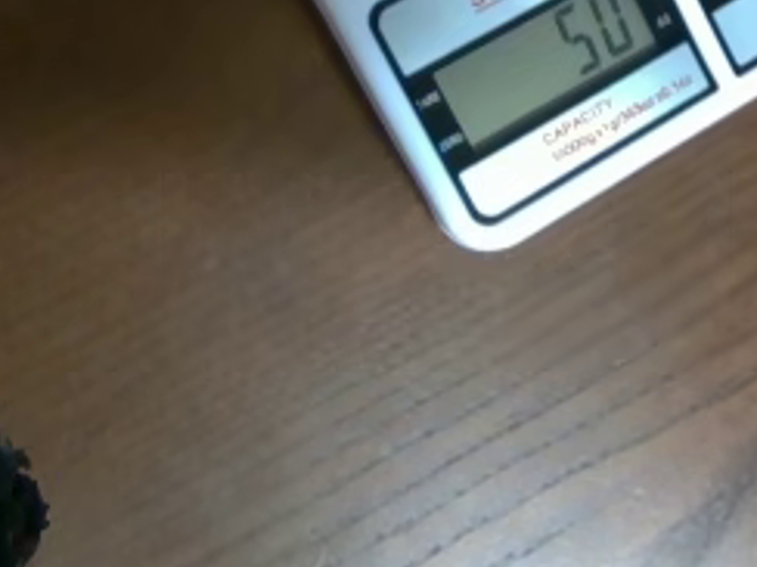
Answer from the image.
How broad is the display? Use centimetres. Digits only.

1.9

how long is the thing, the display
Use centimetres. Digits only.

5.1

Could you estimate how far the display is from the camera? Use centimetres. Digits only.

23.1

